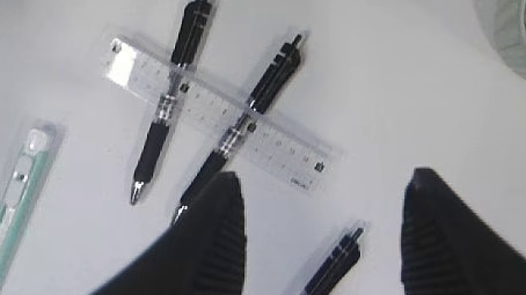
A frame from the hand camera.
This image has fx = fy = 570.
Operator: The ruler near <293, 155> — how far ahead of the fingertips along the approach axis? Reply in plain English.
Robot: 20.4 centimetres more.
Operator: Operator question: is the pen near <198, 8> to the gripper's left in this view? Answer yes or no.
Robot: yes
Operator: Left/right offset of the ruler near <293, 155> with respect to the end effector? Reply in plain English.
Robot: 1.3 centimetres to the left, roughly.
Operator: gripper pushed 20 centimetres where it points... still short of the pen near <198, 8>? Answer yes or no.
Robot: yes
